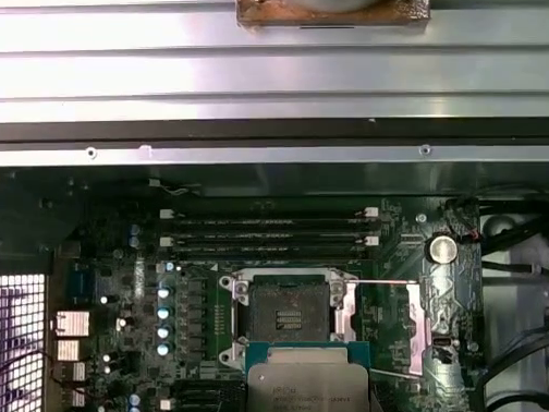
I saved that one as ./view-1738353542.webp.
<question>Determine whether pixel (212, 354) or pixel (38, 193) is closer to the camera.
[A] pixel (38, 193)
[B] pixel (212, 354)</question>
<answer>[A]</answer>
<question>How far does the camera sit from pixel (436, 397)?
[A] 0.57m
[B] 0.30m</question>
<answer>[B]</answer>
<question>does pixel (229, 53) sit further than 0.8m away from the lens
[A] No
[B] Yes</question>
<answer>[A]</answer>
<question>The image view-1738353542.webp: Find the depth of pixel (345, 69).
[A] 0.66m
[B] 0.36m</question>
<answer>[B]</answer>
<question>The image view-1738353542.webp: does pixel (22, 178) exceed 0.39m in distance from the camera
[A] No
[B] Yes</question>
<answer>[A]</answer>
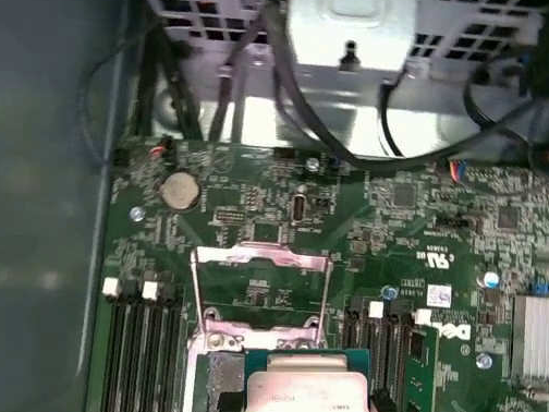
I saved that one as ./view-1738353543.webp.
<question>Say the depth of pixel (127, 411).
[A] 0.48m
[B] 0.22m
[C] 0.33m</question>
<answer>[B]</answer>
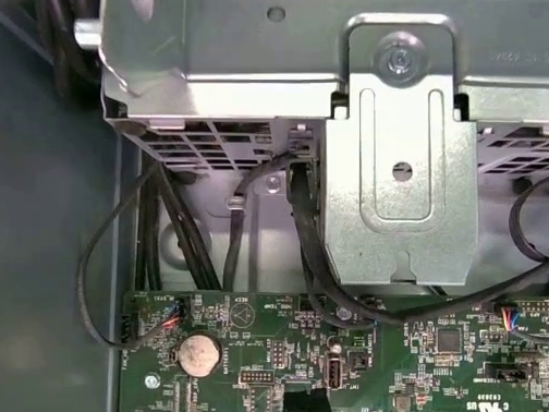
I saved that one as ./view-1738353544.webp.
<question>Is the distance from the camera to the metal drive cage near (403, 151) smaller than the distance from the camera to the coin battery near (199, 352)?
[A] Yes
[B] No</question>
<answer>[A]</answer>
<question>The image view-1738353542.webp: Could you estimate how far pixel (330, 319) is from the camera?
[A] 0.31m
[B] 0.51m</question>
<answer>[A]</answer>
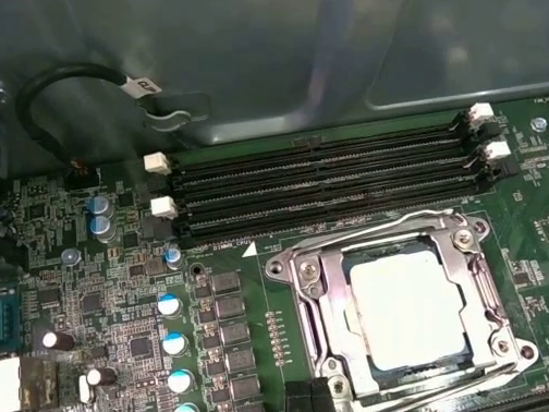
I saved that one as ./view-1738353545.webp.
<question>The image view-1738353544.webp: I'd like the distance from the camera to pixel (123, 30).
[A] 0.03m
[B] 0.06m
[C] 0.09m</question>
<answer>[C]</answer>
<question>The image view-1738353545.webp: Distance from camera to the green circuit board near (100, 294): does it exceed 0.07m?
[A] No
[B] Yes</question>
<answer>[B]</answer>
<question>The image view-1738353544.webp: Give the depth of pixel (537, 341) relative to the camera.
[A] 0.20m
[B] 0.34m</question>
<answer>[A]</answer>
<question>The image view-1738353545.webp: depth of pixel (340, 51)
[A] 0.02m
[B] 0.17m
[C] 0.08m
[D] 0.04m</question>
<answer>[B]</answer>
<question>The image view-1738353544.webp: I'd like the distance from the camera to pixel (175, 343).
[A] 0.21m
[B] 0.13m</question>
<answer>[A]</answer>
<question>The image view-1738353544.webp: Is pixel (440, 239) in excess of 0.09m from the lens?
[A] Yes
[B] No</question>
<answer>[A]</answer>
